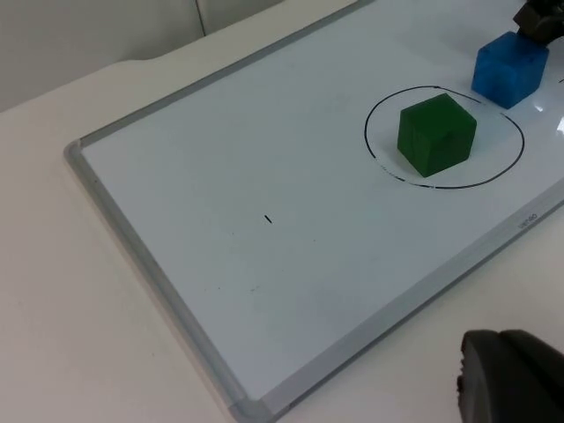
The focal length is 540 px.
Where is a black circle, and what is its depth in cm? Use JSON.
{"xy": [449, 185], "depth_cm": 50.7}
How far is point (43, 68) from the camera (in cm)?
67.4
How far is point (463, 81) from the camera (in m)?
0.602
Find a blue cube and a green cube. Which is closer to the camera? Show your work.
Blue cube: pixel (510, 70), depth ≈ 53.8 cm
Green cube: pixel (436, 134), depth ≈ 48.2 cm
Compare the depths: 48.2 < 53.8
Closer to the camera: green cube
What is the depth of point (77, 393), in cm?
41.7
